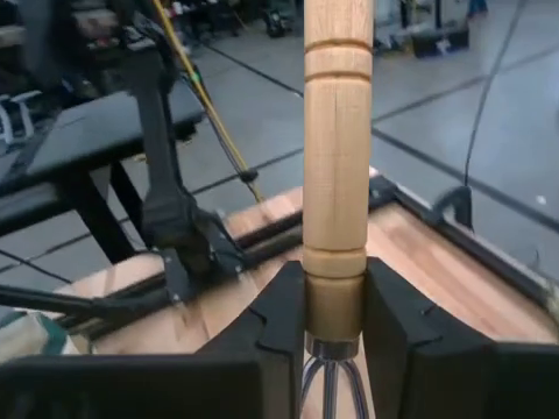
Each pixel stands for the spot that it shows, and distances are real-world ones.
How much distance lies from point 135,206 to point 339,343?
1.53 m

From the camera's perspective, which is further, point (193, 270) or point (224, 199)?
point (224, 199)

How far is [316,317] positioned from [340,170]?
38mm

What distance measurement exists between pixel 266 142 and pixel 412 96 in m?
1.37

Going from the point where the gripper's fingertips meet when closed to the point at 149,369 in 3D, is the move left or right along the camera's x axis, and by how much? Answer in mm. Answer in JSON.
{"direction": "left", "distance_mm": 26}

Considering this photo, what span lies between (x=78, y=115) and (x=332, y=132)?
1.39m

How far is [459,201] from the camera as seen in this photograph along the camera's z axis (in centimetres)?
61.2

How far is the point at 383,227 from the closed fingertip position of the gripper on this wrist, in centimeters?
56.0

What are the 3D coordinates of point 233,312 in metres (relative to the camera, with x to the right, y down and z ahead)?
(-0.069, 0.156, 0.572)

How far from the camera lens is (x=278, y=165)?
288.5 centimetres

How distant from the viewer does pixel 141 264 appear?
0.73 meters

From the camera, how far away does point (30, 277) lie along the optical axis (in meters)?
2.45

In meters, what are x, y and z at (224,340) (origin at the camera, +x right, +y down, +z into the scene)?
(-0.009, 0.021, 0.062)

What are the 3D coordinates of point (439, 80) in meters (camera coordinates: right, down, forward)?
(1.483, -1.191, 3.446)

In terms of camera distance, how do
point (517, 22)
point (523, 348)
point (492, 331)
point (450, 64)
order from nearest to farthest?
point (523, 348), point (492, 331), point (450, 64), point (517, 22)

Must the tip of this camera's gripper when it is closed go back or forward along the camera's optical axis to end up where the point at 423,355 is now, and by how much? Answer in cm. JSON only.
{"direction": "back", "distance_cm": 5.0}

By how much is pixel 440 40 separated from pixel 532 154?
91.34 inches

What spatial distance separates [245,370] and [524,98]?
3.39 meters

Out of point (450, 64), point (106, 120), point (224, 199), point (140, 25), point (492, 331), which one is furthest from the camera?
point (450, 64)

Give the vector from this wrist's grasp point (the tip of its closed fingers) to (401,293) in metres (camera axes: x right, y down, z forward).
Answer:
(0.012, -0.001, -0.028)

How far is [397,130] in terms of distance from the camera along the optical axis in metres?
2.85

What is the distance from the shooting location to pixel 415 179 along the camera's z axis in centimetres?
228.2

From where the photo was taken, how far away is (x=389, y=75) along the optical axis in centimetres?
389.9

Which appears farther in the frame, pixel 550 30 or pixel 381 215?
pixel 550 30

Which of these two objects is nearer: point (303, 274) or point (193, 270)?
point (303, 274)

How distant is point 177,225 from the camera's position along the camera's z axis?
55.6 cm

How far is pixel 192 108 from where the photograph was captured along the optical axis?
3.355 ft
